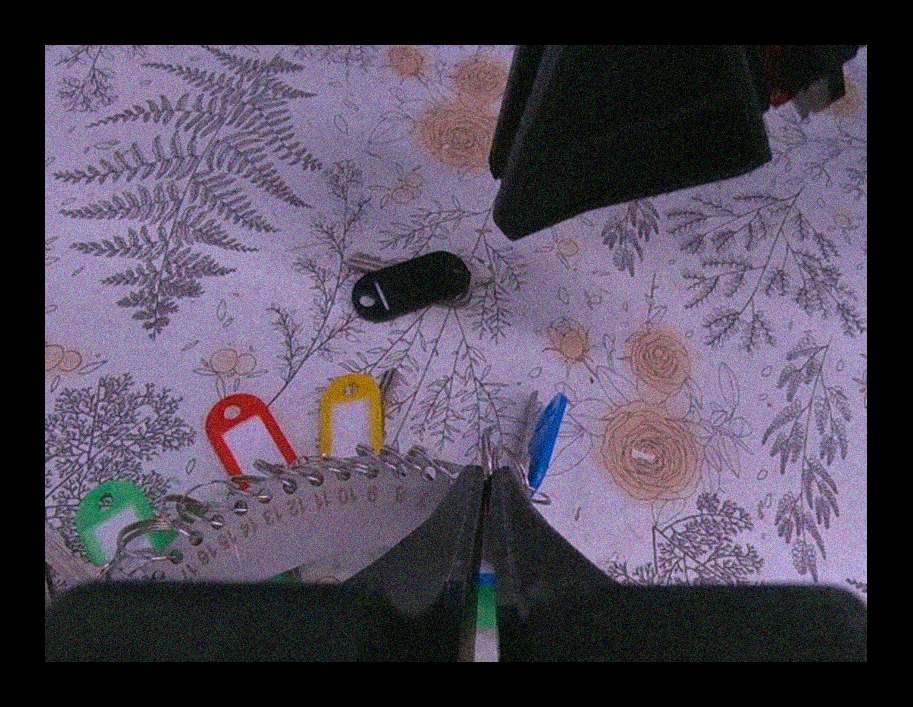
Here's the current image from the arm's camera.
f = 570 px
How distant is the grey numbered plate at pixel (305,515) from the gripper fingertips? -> roughly 2.1 inches
